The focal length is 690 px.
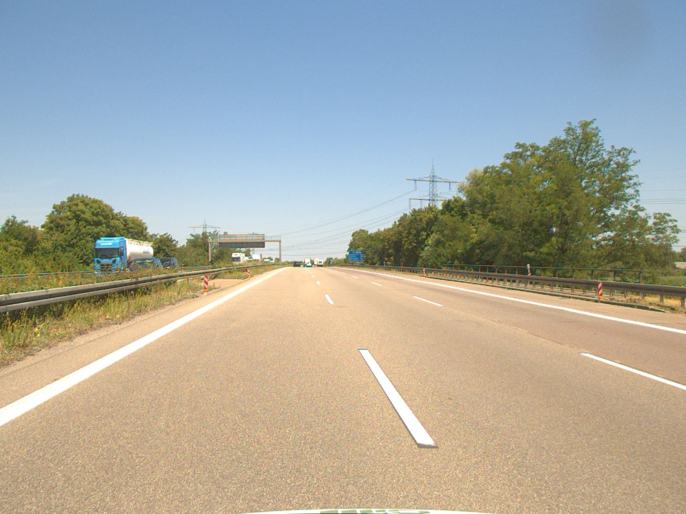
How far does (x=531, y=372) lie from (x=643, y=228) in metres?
53.4

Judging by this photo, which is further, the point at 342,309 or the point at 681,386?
the point at 342,309

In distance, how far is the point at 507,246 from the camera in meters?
58.2

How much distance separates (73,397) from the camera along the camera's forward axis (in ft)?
24.8

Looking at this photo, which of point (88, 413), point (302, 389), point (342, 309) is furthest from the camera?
point (342, 309)

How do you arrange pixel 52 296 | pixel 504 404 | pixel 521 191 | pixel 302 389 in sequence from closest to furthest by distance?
pixel 504 404, pixel 302 389, pixel 52 296, pixel 521 191

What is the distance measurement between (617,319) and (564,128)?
47.2 meters

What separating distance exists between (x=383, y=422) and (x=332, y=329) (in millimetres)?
8291

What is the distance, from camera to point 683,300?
2443 centimetres

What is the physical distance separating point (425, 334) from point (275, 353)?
4057 millimetres

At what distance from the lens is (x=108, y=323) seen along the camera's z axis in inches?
618

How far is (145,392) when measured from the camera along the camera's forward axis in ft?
25.7

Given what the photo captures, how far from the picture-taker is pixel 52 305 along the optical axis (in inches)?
590

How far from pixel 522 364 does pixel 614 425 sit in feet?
12.2

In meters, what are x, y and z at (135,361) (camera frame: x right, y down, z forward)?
(-3.08, 1.48, 10.27)

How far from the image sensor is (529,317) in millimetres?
18597

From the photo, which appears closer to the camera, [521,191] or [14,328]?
[14,328]

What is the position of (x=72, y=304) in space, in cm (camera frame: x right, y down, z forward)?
(-647, 109, 1649)

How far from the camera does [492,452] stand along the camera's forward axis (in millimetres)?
5566

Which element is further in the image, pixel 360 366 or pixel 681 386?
pixel 360 366

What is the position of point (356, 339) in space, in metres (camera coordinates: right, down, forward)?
(0.26, 1.48, 12.95)

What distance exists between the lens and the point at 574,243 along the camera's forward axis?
55.1m

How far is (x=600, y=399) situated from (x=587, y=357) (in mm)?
3555
